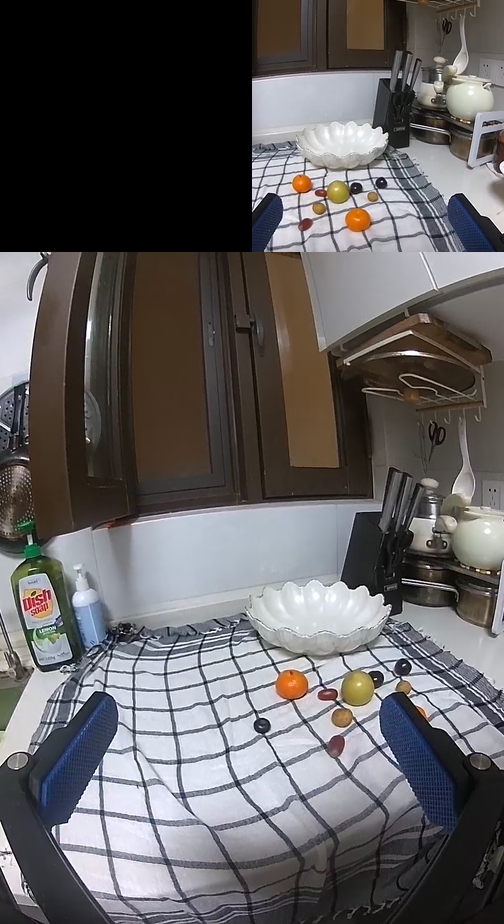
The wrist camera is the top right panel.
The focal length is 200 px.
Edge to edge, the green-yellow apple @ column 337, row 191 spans 47mm.
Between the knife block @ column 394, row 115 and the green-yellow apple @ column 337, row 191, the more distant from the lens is the knife block.
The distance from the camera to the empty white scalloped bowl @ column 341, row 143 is 700mm.
